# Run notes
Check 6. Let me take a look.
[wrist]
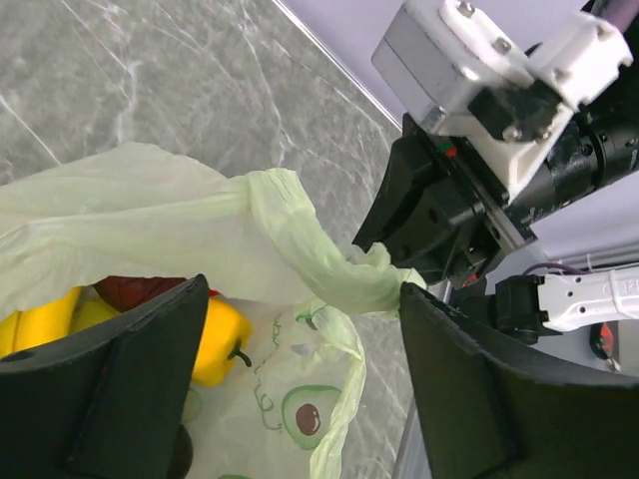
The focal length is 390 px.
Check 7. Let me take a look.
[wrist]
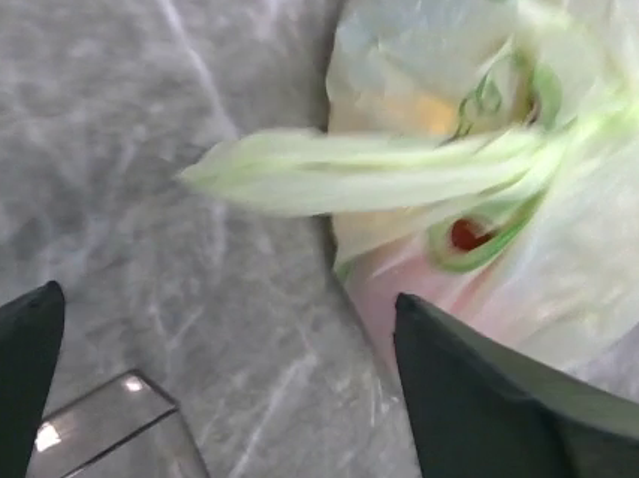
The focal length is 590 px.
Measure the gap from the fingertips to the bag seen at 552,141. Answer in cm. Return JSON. {"result_cm": 18.3}
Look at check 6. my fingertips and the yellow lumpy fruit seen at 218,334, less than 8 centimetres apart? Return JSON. {"result": false}
